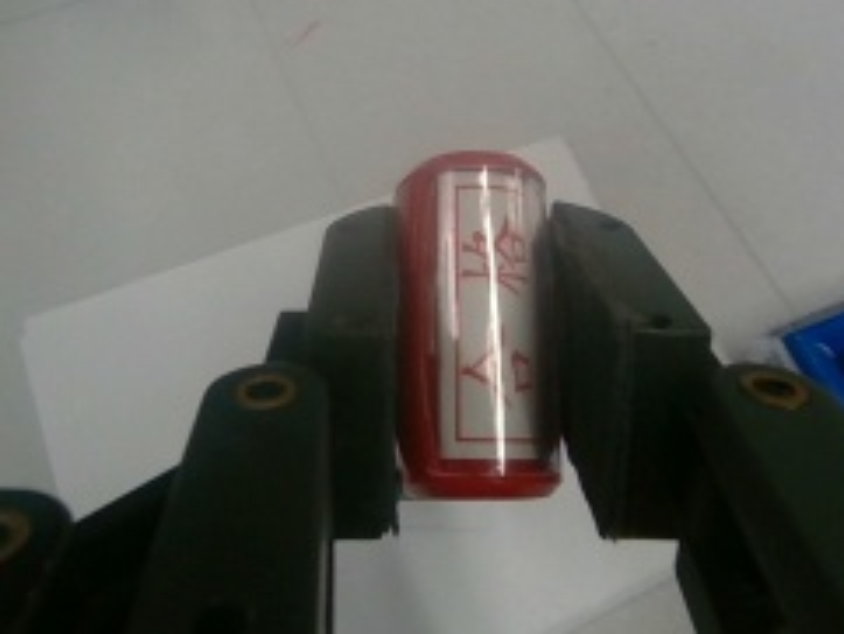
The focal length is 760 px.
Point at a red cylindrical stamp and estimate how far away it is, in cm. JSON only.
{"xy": [474, 429], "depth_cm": 8.8}
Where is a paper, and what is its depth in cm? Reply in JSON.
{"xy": [495, 572], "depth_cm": 15.9}
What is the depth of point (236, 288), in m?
0.188
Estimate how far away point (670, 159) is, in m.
0.208
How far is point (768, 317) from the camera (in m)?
0.187
